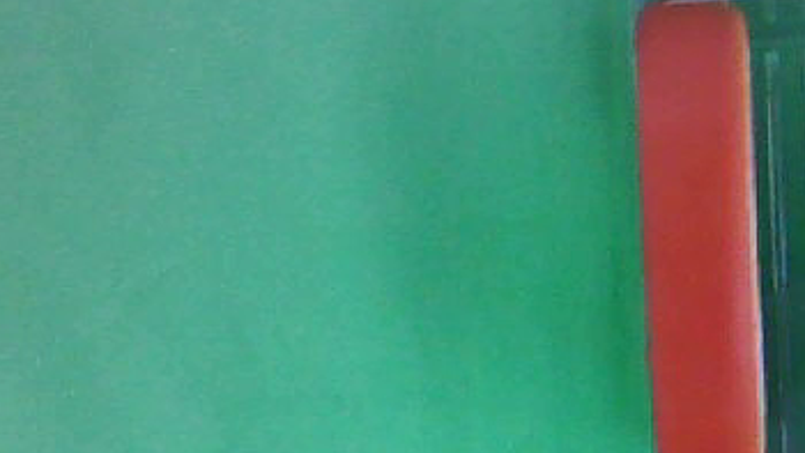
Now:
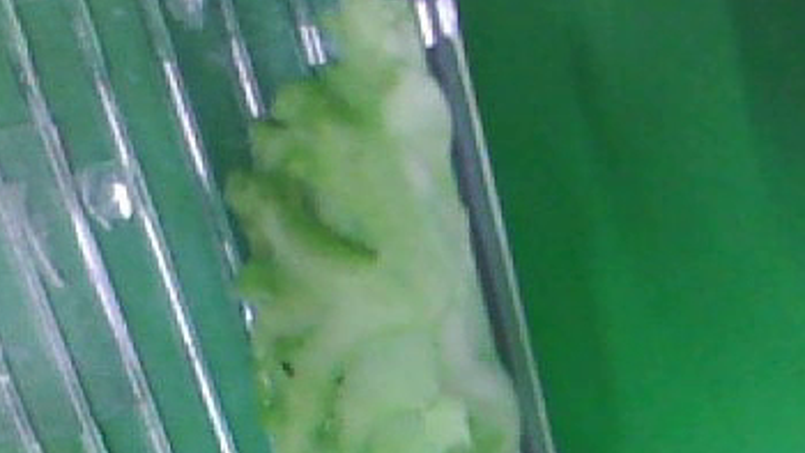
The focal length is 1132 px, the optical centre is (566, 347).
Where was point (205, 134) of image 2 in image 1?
out of view
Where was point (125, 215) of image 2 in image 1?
out of view
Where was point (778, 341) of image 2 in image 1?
out of view
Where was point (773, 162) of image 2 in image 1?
out of view
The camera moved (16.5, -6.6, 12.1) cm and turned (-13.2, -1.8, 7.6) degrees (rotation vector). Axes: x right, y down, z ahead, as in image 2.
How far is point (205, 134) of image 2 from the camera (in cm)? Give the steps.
In image 1: out of view, so can't triangulate
Depth by eye ≈ 17.8 cm
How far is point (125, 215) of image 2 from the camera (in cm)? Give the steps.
In image 1: out of view, so can't triangulate
Depth by eye ≈ 18.3 cm
